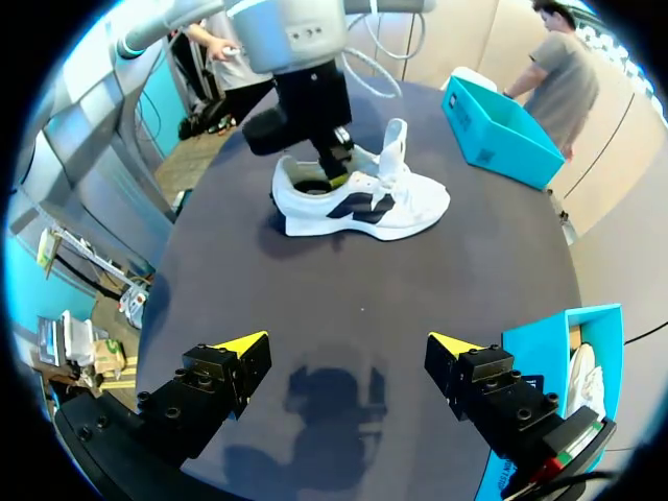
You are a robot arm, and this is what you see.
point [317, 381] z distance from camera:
10.2 in
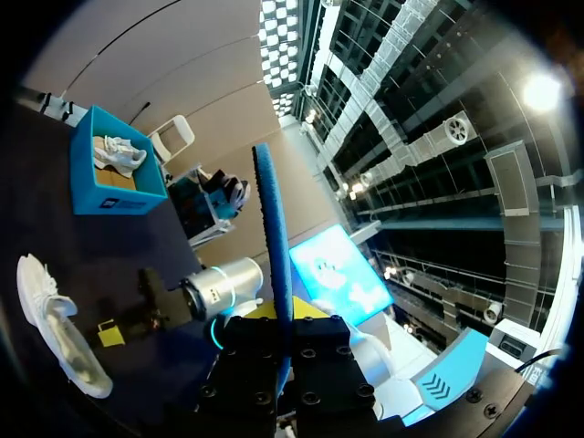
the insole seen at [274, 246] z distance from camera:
3.1 in
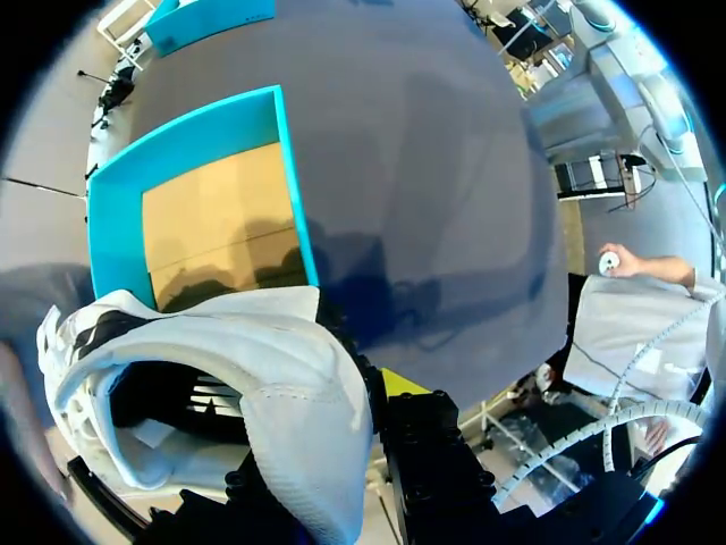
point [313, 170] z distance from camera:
13.5 in
